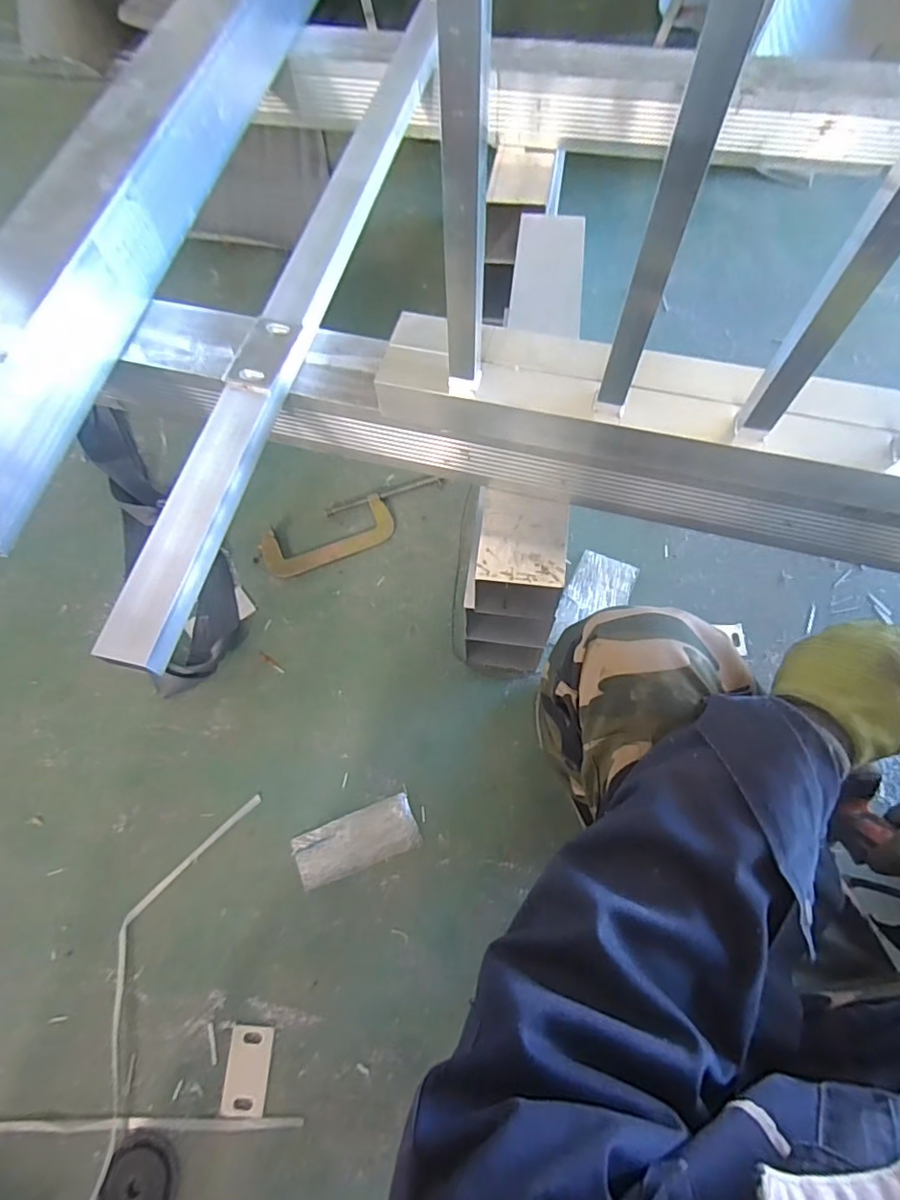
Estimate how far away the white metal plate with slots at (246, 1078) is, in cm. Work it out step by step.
Edges: (254, 1025), (240, 1119)
Real span ≈ 12.0 cm
Span in the image = √((254 - 240)² + (1119 - 1025)²) = 95 px
Focal length ≈ 550 px
Depth = focal length × real span / span in the image = 550 × 12.0 / 95 = 69.5 cm
